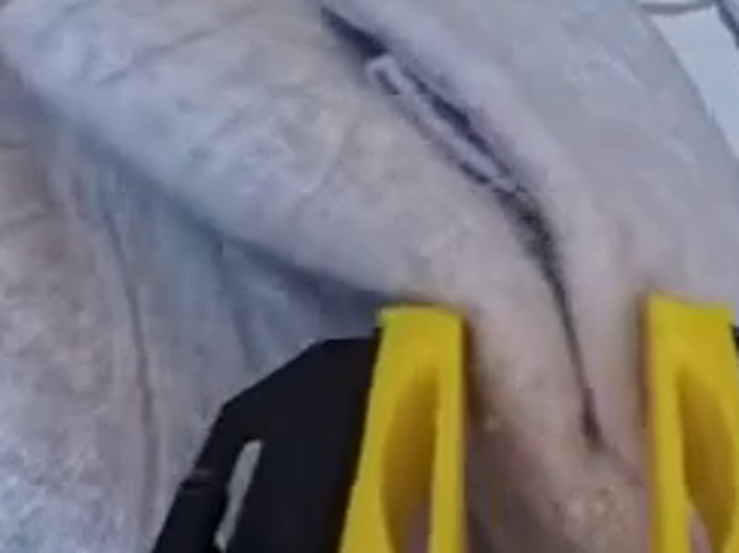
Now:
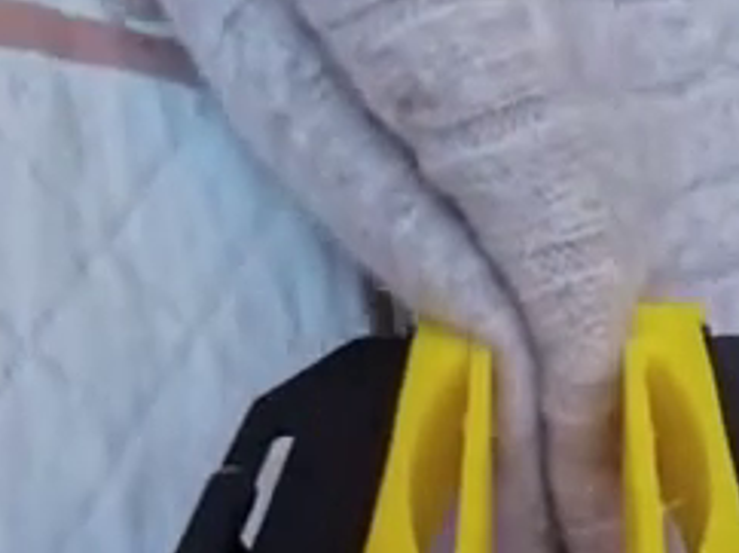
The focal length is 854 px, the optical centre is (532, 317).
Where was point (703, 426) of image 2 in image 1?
moved
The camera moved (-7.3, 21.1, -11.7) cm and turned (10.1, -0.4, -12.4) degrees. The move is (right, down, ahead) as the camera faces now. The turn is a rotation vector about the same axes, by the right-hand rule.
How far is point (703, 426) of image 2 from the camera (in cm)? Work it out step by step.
Match in image 1: it moved, so can't triangulate
Depth by eye ≈ 9.9 cm
